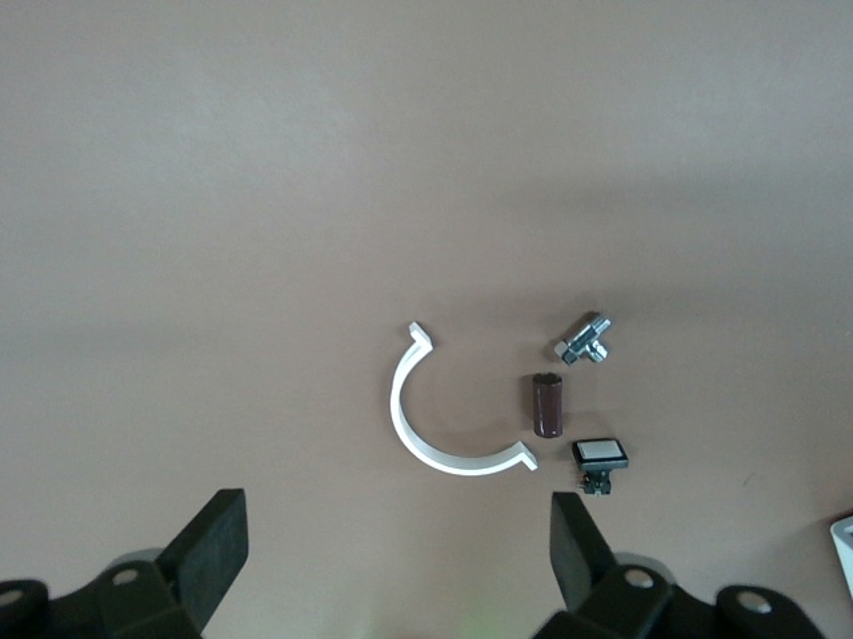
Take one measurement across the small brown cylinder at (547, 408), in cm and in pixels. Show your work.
True size ≈ 6.5 cm
Edge pixels: (547, 373), (547, 437)
Apparent size = 437 − 373 = 64 px
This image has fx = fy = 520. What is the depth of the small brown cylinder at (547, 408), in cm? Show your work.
Depth = focal length × true size ÷ apparent size = 520 × 6.5 ÷ 64 = 52.8 cm
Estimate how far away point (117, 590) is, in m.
0.100
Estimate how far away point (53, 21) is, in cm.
43.6
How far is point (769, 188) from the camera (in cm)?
47.3
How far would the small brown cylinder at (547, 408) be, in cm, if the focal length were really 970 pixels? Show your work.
Depth = focal length × true size ÷ apparent size = 970 × 6.5 ÷ 64 = 98.5 cm
